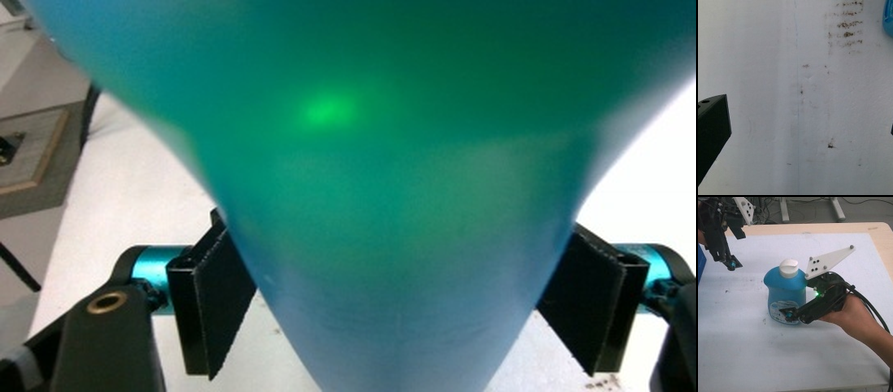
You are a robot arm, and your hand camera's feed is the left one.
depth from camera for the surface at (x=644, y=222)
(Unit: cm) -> Approximately 17.5 cm.
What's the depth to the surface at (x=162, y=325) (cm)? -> Approximately 17.2 cm.
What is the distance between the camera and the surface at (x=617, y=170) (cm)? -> Approximately 19.6 cm.
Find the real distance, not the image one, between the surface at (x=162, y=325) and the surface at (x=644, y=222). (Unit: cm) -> Approximately 24.2 cm.
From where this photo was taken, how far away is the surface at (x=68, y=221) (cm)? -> Approximately 22.1 cm.
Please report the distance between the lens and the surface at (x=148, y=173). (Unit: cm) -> Approximately 23.9 cm.
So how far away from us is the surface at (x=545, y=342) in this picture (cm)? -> Approximately 14.7 cm.
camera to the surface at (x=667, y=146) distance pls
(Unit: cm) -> Approximately 20.2 cm.
